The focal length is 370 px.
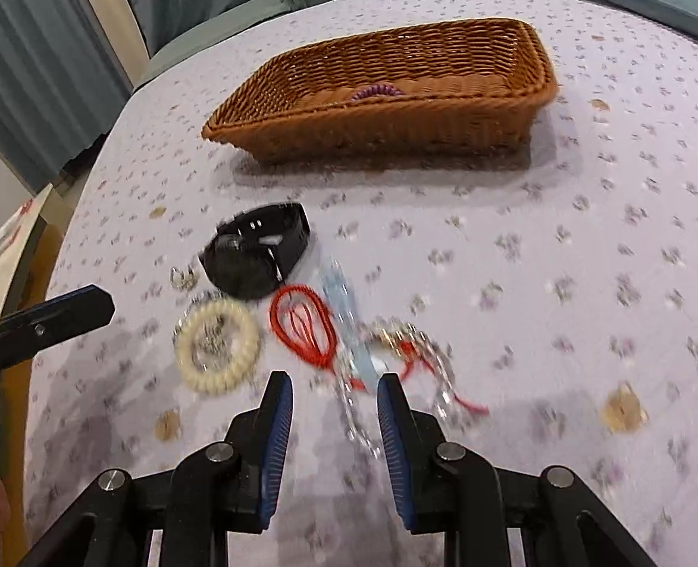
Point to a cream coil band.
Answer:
(216, 351)

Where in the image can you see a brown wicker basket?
(396, 126)

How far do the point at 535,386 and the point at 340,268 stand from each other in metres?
0.130

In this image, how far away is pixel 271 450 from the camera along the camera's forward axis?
0.082 m

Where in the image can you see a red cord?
(304,331)

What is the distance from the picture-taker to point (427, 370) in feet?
0.532

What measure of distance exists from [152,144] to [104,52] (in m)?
1.911

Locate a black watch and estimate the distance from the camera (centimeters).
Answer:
(256, 253), 20.2 centimeters

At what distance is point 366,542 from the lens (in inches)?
4.61

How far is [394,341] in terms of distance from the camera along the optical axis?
6.97 inches

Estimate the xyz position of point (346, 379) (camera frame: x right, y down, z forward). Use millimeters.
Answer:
(-1, 46, 170)

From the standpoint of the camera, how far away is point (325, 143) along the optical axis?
0.273m

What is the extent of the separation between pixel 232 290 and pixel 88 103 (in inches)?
93.43

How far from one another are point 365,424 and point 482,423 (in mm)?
51

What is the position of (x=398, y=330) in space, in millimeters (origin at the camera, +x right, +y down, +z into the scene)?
(25, 23, 181)

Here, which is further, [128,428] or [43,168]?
[43,168]

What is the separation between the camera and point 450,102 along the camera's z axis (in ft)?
0.637

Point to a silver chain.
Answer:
(396,363)

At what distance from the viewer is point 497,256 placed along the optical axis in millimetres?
190

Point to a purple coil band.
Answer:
[376,91]

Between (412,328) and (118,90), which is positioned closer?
(412,328)

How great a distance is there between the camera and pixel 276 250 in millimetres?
206

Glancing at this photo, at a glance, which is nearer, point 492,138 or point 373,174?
point 492,138
